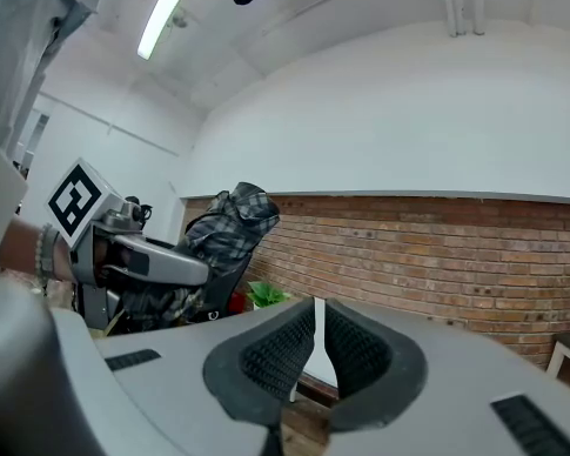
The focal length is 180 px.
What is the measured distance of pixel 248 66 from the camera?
6.265ft

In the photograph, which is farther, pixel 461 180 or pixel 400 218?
pixel 400 218

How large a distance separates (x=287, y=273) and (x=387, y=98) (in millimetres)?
1495

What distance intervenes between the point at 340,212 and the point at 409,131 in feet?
2.26

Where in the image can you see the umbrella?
(228, 219)

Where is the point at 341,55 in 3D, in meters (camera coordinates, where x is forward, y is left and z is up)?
(1.215, -0.485, 1.681)

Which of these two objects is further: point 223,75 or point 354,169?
point 223,75

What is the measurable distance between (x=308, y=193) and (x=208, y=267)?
1.12m

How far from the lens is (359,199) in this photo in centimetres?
109.3

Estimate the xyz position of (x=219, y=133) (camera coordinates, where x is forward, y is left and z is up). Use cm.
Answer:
(247.2, 104.6, 140.6)

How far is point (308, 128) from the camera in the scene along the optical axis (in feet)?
4.26

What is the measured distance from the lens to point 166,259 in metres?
0.16

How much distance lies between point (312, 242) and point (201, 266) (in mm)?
1153

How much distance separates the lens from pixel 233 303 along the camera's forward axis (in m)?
1.60

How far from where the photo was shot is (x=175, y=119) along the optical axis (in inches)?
111.08

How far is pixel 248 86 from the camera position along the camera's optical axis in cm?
228.3

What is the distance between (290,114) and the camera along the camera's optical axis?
148.2 cm

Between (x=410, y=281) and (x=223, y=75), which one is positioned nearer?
(x=410, y=281)
